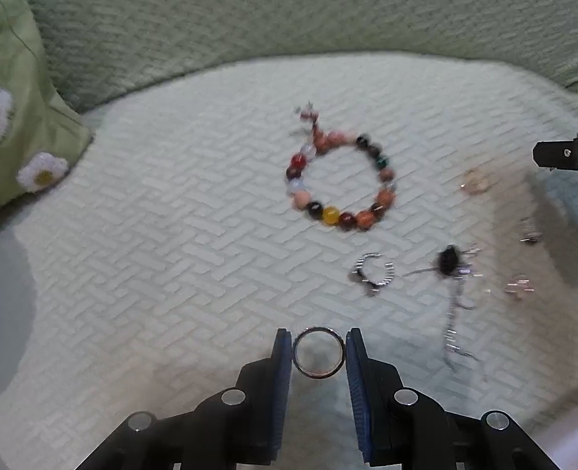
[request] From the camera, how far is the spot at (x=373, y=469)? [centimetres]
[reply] 13.5 centimetres
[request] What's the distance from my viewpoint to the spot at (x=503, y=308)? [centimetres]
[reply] 16.6 centimetres
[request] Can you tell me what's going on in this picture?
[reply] A dark two-fingered gripper is over a pale, woven-textured padded surface scattered with small jewellery, including a beaded bracelet and rings, with a green flowery cushion at the left edge.
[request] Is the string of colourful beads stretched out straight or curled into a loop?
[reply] Curled into a loop
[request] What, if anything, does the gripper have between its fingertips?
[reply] It has a thin ring between its fingertips.
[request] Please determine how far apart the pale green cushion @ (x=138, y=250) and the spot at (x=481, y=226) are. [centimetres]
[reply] 23.4 centimetres
